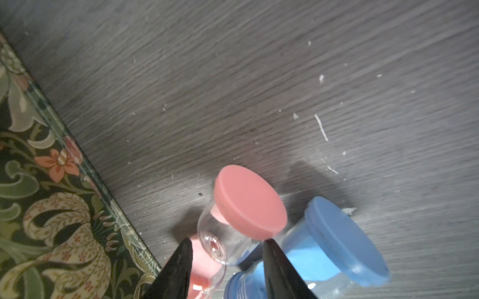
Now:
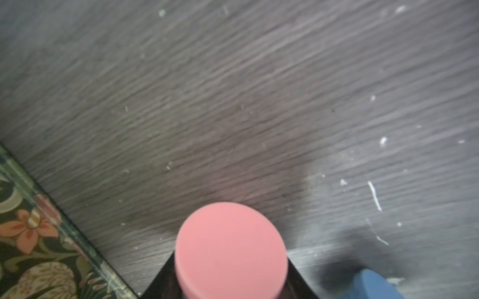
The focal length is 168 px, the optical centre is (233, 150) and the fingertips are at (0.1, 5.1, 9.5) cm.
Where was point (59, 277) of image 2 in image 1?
[78, 206]
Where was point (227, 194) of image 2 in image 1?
[208, 130]
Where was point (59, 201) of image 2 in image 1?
[82, 144]
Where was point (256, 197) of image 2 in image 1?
[231, 133]
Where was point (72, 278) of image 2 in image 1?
[88, 211]
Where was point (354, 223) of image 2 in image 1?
[308, 154]
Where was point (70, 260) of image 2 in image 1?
[87, 196]
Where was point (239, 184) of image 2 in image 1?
[217, 121]
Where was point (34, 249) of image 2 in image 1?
[61, 181]
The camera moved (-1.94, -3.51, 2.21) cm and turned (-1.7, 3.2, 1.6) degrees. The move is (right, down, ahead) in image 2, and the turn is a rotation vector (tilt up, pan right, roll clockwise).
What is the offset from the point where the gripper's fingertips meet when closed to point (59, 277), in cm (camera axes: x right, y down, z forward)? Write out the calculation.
In image 1: (78, 206)
Lens distortion: small
Corrected for the turn = (78, 206) rotated by (1.7, -3.2, -1.6) degrees = (63, 208)
Parallax in y = 208 - 277 = -69 px
Pixels from centre = 208 - 150 = 58 px
Depth = (focal length × move down - pixels from centre × move ahead) / parallax = (168 × (-3.51) - 58 × 2.21) / (-69) = (-589.68 - 128.18) / (-69) = -717.86 / (-69) = 10.4 cm
Right of the camera ≈ -10.8 cm
Down from the camera ≈ 7.4 cm
From the fingertips = (right, down, depth) - fingertips = (-10.8, 7.4, 10.4) - (0.1, 5.1, 9.5) = (-10.9, 2.3, 0.9) cm
Between the fingers? no
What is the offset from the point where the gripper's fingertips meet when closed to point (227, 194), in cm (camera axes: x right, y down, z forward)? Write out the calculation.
In image 1: (208, 130)
Lens distortion: small
Corrected for the turn = (208, 130) rotated by (1.7, -3.2, -1.6) degrees = (198, 126)
Parallax in y = 126 - 194 = -68 px
Pixels from centre = 126 - 150 = -24 px
Depth = (focal length × move down - pixels from centre × move ahead) / parallax = (168 × (-3.51) - (-24) × 2.21) / (-68) = (-589.68 - (-53.04)) / (-68) = -536.64 / (-68) = 7.9 cm
Right of the camera ≈ -0.3 cm
Down from the camera ≈ 1.9 cm
From the fingertips = (right, down, depth) - fingertips = (-0.3, 1.9, 7.9) - (0.1, 5.1, 9.5) = (-0.4, -3.2, -1.6) cm
Between the fingers? no
